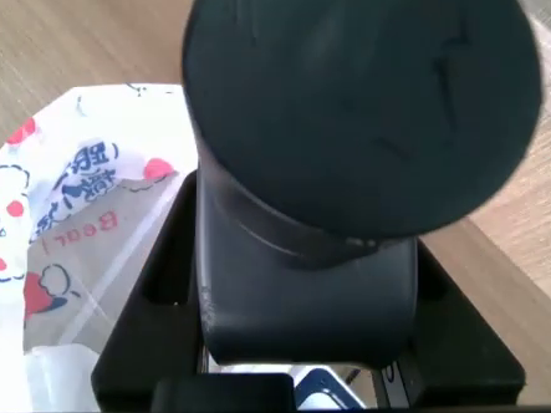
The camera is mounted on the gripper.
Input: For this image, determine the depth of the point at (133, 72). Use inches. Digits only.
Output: 15.4
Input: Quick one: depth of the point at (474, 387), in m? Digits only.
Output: 0.072
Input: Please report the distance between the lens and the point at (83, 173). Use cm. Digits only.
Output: 32.6
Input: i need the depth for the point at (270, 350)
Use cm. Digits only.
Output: 7.4
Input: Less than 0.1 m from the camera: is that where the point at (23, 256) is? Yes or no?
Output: No
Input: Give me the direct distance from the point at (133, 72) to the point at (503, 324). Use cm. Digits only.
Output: 42.9
